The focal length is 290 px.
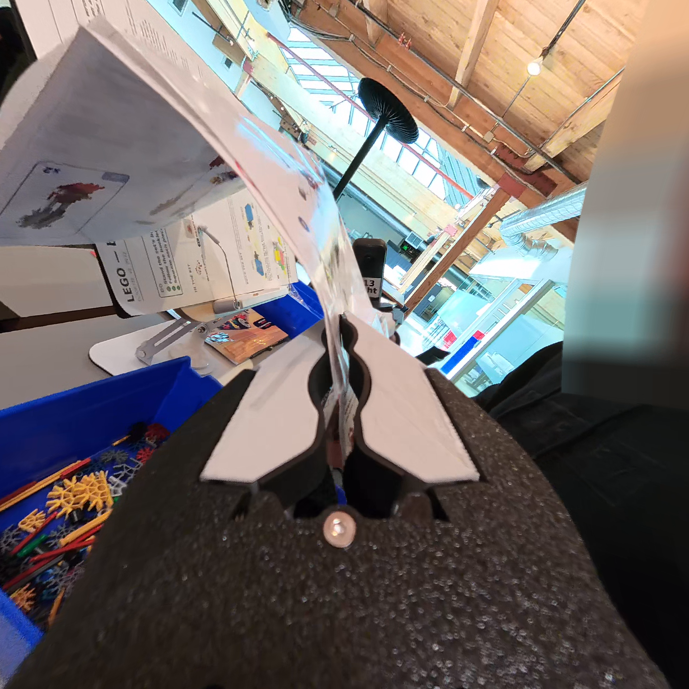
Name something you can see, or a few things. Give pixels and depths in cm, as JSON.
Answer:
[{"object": "white glossy instruction booklet", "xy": [149, 123], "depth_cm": 10.6}, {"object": "printed sheet", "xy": [193, 261], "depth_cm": 30.5}, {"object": "small colourful booklet", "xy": [249, 335], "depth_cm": 64.1}]

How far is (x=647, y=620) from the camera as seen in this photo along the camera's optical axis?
0.195 metres

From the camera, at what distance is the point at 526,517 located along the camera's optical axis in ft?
0.186

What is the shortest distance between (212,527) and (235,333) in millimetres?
602

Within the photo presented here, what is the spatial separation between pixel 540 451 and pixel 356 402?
11.75 inches

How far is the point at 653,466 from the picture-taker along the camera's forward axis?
240 millimetres

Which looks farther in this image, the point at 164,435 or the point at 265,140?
the point at 164,435

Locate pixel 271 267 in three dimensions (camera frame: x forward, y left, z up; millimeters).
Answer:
(503, 128, 133)

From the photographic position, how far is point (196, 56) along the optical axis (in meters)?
0.343

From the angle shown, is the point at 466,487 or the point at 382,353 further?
the point at 382,353

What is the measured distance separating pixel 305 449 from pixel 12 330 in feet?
1.565

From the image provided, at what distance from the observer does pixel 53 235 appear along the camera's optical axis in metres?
0.162

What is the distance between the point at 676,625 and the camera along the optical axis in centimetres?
18.4

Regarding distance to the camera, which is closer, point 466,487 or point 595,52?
point 466,487

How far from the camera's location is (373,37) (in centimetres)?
354.4

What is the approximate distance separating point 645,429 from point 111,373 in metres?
0.585

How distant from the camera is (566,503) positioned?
26.9cm

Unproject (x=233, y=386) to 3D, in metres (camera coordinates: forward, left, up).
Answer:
(0.088, 0.034, -0.013)
